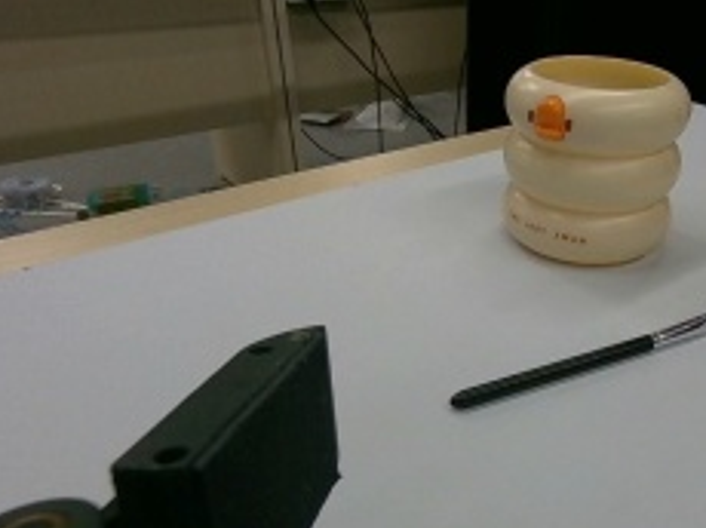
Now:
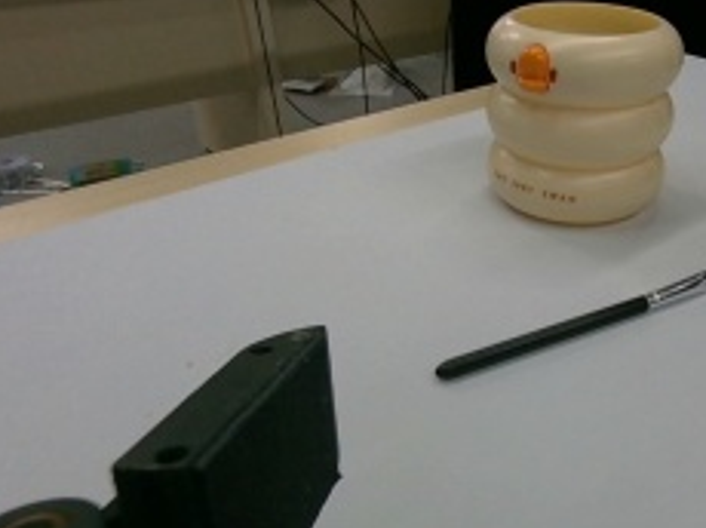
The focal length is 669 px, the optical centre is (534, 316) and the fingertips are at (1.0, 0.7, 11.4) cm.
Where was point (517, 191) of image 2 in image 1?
[529, 232]
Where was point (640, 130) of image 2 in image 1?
[648, 178]
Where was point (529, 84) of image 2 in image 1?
[545, 132]
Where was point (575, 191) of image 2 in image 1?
[586, 234]
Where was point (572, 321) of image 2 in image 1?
[580, 357]
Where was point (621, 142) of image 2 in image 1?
[630, 189]
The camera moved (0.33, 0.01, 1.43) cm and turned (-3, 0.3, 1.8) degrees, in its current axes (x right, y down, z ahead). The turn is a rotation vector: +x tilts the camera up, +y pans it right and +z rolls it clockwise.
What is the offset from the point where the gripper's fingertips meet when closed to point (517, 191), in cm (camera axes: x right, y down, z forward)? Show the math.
Match in image 1: (529, 232)
Lens distortion: small
With the camera's turn undone = (529, 232) rotated by (3, -0.3, -1.8) degrees = (522, 196)
Shift in x = 522 - 517 = 5 px, too small to triangulate
Estimated depth ≈ 36.3 cm
Right of the camera = (x - centre x) · depth / focal length = (517 - 534) · 36.3 / 669 = -0.9 cm
Down from the camera = (y - centre y) · depth / focal length = (191 - 316) · 36.3 / 669 = -6.8 cm
From the fingertips = (right, down, depth) - fingertips = (-0.9, -6.8, 36.3) - (1.0, 0.7, 11.4) = (-1.9, -7.5, 24.9) cm
Is that point where the fingertips would close? no
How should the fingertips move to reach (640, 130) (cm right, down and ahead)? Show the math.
Match in image 1: (648, 178)
Lens distortion: small
With the camera's turn undone = (648, 178) rotated by (3, -0.3, -1.8) degrees = (641, 138)
Shift in y = 138 - 130 = 8 px, too small to triangulate
Estimated depth ≈ 34.3 cm
Right of the camera = (x - centre x) · depth / focal length = (640 - 534) · 34.3 / 669 = 5.4 cm
Down from the camera = (y - centre y) · depth / focal length = (130 - 316) · 34.3 / 669 = -9.5 cm
From the fingertips = (right, down, depth) - fingertips = (5.4, -9.5, 34.3) - (1.0, 0.7, 11.4) = (4.4, -10.2, 22.9) cm
Is that point where the fingertips would close? no
